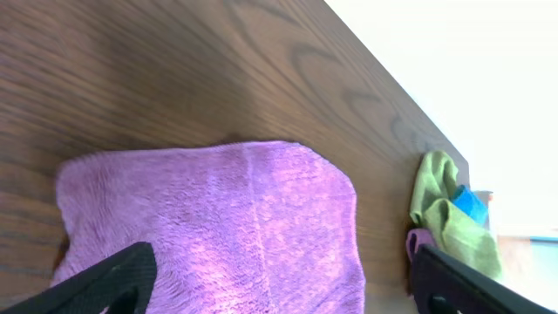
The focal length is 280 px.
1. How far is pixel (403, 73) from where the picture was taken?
19.7 in
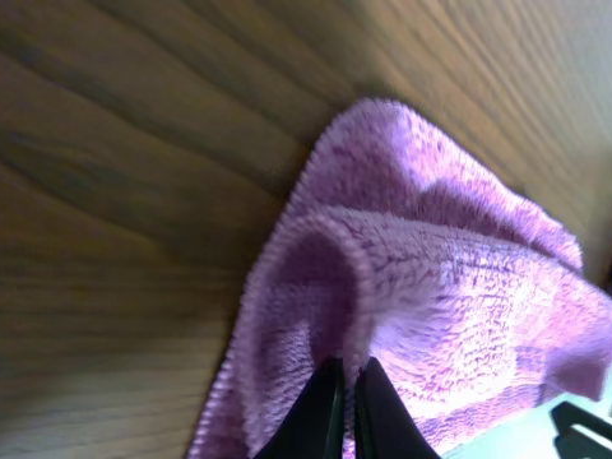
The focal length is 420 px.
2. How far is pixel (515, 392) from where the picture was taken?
8.7 in
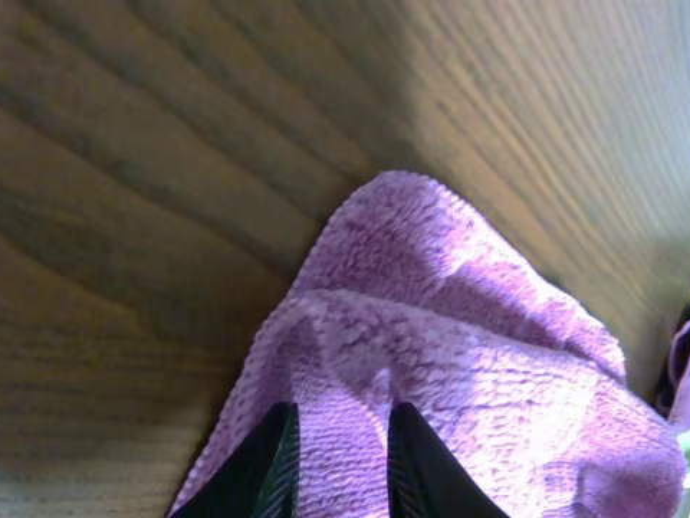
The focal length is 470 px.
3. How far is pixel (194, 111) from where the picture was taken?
3.3 in
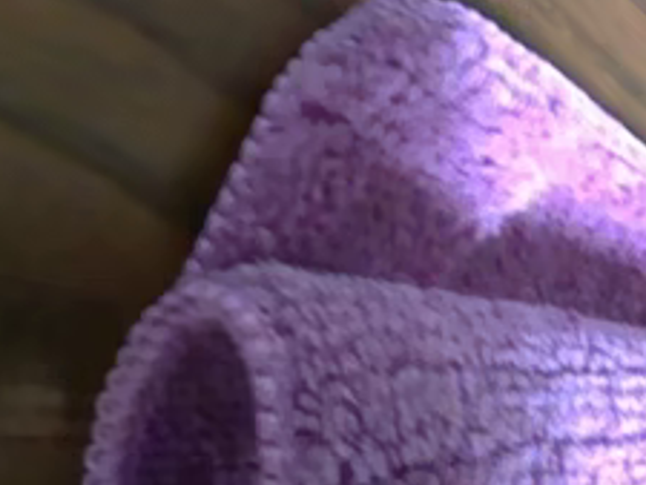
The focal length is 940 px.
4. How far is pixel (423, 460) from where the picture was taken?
3.6 in
